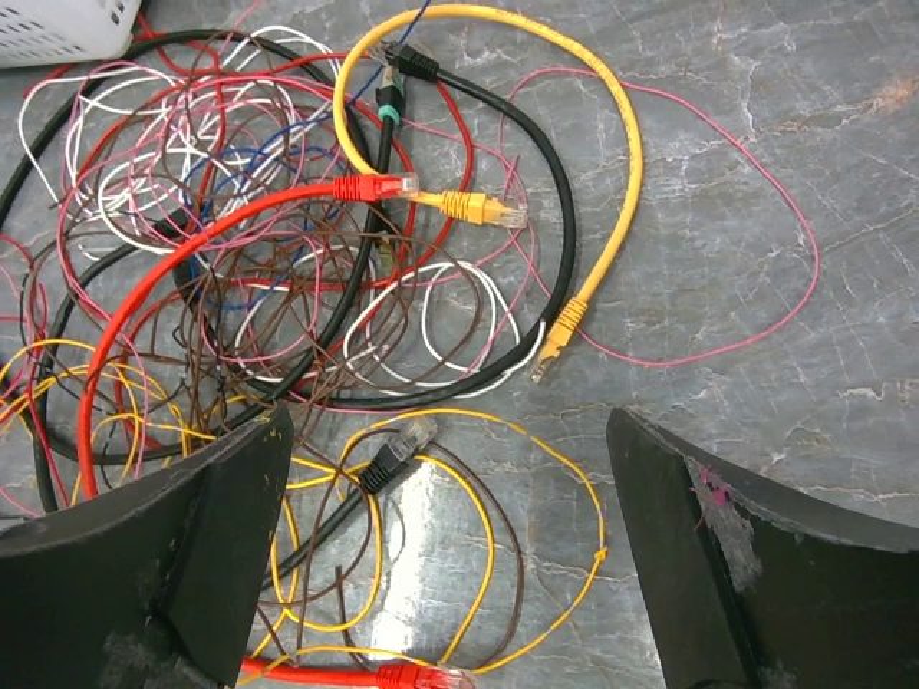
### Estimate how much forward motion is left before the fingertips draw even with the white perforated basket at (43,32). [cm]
30.4 cm

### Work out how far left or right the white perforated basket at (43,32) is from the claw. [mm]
left: 260 mm

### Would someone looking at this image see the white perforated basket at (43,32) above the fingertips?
yes

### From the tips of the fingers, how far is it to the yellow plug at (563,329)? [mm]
118 mm

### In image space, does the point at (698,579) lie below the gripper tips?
yes

